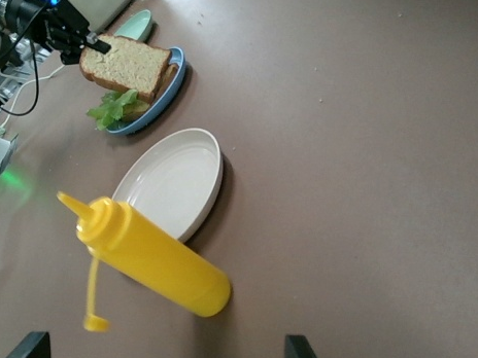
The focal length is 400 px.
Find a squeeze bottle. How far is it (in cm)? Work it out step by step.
Pixel: (120, 237)
Opposite edges: (128, 275), (155, 224)
Size in the image = √((155 - 128)² + (275 - 224)²) = 58 px
True size ≈ 4.6 cm
Depth = focal length × true size / size in the image = 400 × 4.6 / 58 = 31.7 cm
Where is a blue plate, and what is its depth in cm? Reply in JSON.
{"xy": [120, 129], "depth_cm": 71.3}
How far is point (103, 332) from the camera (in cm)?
44.9
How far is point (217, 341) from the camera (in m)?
0.344
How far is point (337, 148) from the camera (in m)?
0.379
